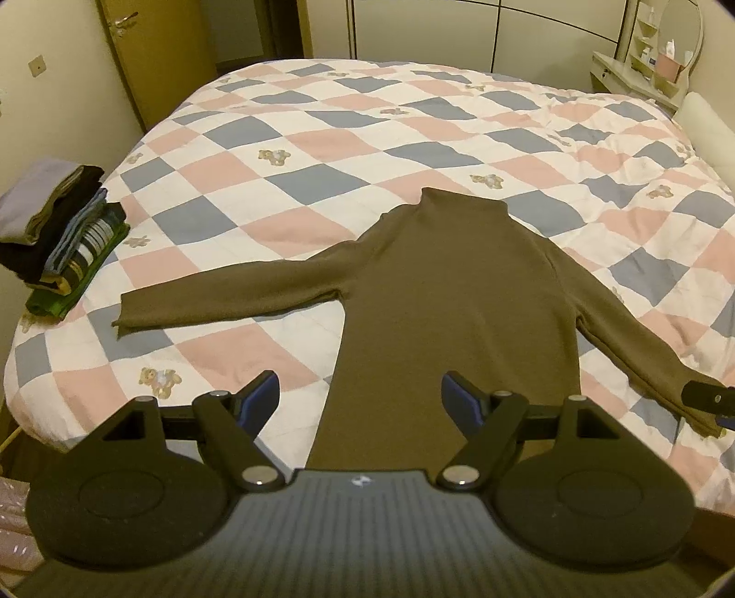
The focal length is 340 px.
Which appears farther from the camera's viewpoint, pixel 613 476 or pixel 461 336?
pixel 461 336

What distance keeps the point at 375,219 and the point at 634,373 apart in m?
0.526

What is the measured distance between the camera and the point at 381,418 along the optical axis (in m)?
0.402

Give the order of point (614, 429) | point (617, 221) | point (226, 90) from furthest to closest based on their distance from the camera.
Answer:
point (226, 90) > point (617, 221) > point (614, 429)

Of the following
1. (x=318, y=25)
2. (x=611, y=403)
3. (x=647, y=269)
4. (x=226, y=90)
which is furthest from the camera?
(x=318, y=25)

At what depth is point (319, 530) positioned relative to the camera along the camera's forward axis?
0.152 feet

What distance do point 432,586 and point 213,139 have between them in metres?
0.918

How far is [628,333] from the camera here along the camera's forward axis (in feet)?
1.435

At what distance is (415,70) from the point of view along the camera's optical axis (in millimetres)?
1013

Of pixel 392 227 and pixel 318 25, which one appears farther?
pixel 318 25

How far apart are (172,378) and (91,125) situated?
1.705 metres

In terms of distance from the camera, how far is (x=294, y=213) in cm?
63.9

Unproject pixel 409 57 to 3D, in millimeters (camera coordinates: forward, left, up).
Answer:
(1724, -297, 1440)

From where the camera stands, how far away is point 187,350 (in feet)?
1.518

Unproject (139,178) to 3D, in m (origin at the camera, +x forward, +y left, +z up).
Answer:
(0.726, 0.577, 0.301)

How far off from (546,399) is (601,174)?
0.649 meters

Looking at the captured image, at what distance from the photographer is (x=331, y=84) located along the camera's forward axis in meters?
0.961

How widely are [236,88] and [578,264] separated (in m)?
1.177

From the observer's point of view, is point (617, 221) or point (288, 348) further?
point (617, 221)

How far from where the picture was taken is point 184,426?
0.269ft

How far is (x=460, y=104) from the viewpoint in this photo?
2.858ft

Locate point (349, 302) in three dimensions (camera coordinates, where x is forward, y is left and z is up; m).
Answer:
(0.499, 0.015, -0.013)

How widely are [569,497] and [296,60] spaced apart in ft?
4.887
